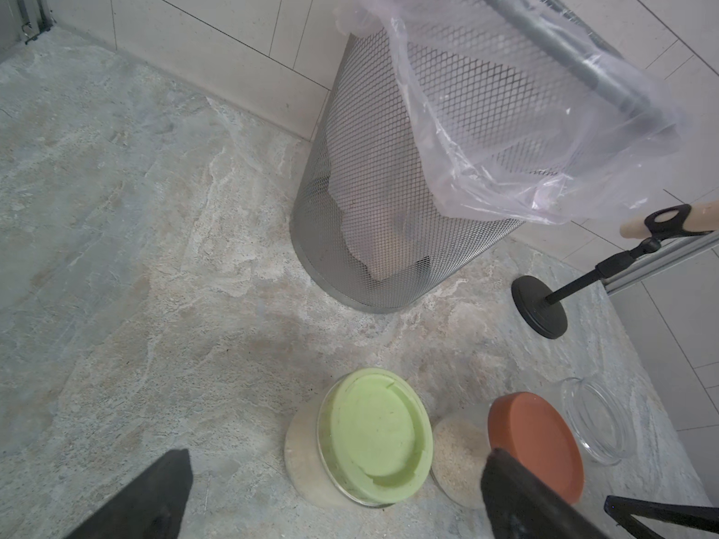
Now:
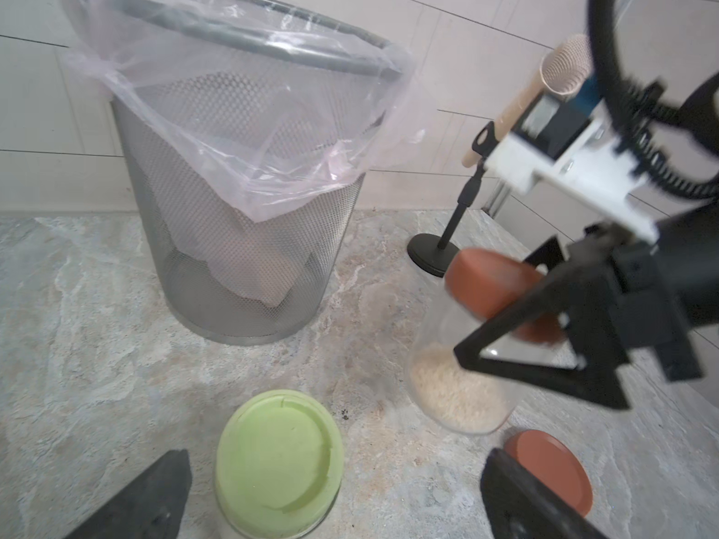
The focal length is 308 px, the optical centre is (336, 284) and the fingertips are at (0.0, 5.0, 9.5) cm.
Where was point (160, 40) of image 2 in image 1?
[469, 11]
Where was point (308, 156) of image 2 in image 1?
[525, 177]
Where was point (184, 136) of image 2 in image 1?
[425, 105]
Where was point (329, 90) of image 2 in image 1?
[597, 127]
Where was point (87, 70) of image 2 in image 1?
[373, 5]
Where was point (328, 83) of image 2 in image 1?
[604, 120]
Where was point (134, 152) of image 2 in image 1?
[343, 88]
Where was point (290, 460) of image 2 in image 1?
[383, 438]
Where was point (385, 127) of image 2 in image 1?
[612, 180]
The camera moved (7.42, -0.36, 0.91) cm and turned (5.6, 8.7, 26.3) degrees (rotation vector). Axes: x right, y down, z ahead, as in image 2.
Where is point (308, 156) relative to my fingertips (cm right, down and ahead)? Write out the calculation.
Same point in image 1: (525, 177)
Lens distortion: small
Corrected for the turn = (525, 177) rotated by (-5.6, -8.7, -26.3) degrees = (409, 159)
Shift in x = 409 - 308 = 101 px
Pixels from centre = 409 - 336 = 73 px
Depth = (focal length · move right - pixels from centre · move ahead) / shift = (308 · 7.42 - 73 · 0.91) / 101 = (2285.36 - 66.43) / 101 = 2218.93 / 101 = 22.0 cm
Right of the camera ≈ -2.0 cm
Down from the camera ≈ -8.5 cm
Offset = (right, down, depth) - fingertips = (-2.0, -8.5, 22.0) - (0.0, 5.0, 9.5) = (-2.0, -13.5, 12.5) cm
Is that point where the fingertips would close? no
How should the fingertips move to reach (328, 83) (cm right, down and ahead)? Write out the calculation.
Same point in image 1: (604, 120)
Lens distortion: small
Corrected for the turn = (604, 120) rotated by (-5.6, -8.7, -26.3) degrees = (444, 92)
Shift in x = 444 - 328 = 116 px
Pixels from centre = 444 - 336 = 108 px
Depth = (focal length · move right - pixels from centre · move ahead) / shift = (308 · 7.42 - 108 · 0.91) / 116 = (2285.36 - 98.28) / 116 = 2187.08 / 116 = 18.9 cm
Right of the camera ≈ -0.4 cm
Down from the camera ≈ -11.6 cm
Offset = (right, down, depth) - fingertips = (-0.4, -11.6, 18.9) - (0.0, 5.0, 9.5) = (-0.4, -16.6, 9.4) cm
Is that point where the fingertips would close? no
